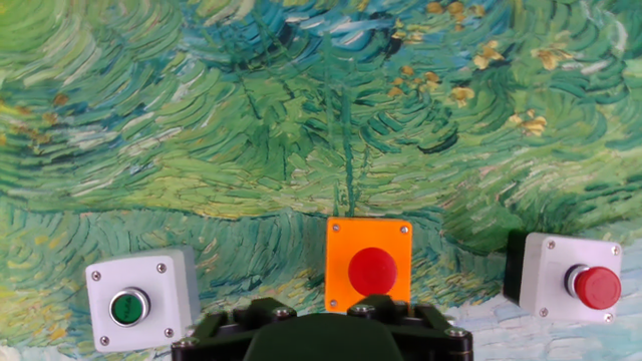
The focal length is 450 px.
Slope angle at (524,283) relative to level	89°
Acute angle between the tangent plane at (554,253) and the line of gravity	87°
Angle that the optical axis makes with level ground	88°
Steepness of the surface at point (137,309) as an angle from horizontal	1°
